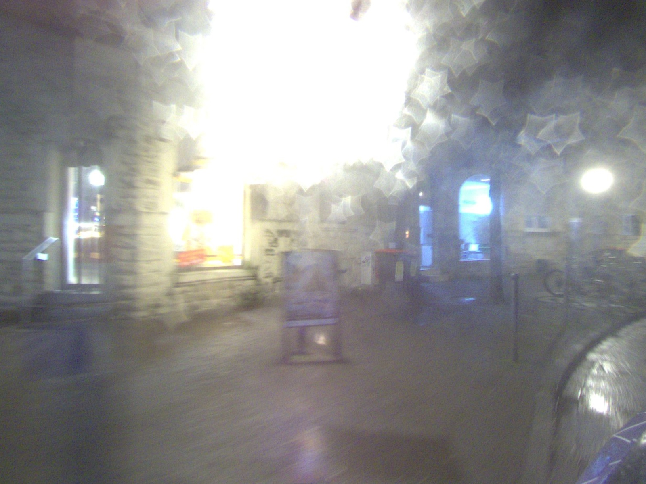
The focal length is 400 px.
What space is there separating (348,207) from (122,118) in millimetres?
9152

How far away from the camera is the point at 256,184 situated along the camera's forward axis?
26.7ft

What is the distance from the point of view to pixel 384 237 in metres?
11.5

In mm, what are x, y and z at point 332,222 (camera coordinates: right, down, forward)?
(216, -450, 9828)

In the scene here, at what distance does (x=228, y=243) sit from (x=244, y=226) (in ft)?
1.79

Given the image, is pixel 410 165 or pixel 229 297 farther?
pixel 410 165

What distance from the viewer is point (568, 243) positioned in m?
17.7

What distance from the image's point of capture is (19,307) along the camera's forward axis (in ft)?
20.1

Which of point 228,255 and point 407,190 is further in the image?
point 407,190

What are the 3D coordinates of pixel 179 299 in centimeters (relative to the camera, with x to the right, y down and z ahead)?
(-241, 92, 660)

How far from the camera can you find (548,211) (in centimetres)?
1755

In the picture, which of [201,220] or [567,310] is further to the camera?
[567,310]

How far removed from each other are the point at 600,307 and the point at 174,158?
8882 millimetres

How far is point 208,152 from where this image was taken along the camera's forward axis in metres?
6.28

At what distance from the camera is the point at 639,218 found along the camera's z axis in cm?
2066

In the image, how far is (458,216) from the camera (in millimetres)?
14211

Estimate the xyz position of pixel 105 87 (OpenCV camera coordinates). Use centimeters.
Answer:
(-87, -59, 156)

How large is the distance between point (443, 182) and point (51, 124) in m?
11.2

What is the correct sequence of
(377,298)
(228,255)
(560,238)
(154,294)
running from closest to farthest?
(154,294) → (228,255) → (377,298) → (560,238)

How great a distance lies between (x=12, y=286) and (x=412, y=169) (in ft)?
34.0

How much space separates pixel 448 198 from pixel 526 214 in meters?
4.84

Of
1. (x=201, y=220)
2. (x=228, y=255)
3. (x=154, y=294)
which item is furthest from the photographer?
(x=228, y=255)

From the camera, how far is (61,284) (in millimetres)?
6554
